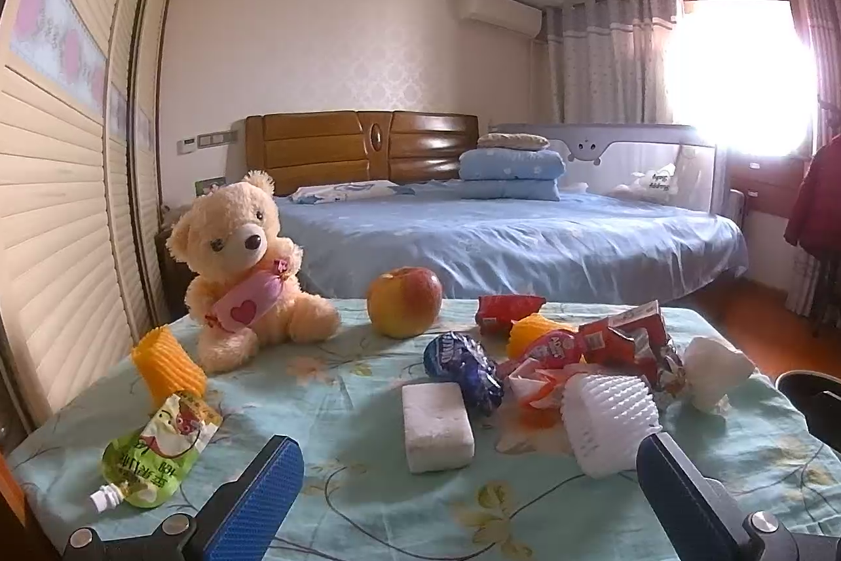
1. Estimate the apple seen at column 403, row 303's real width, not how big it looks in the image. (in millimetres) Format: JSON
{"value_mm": 89}
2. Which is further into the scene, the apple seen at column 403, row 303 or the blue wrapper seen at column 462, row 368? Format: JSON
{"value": "apple"}
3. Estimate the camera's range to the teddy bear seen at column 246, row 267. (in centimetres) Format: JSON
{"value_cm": 36.3}
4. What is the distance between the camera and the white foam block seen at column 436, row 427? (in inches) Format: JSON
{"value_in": 10.8}
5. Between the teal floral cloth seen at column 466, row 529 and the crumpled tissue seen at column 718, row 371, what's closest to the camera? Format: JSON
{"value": "teal floral cloth"}
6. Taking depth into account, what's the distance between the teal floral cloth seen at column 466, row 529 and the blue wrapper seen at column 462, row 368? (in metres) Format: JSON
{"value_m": 0.144}
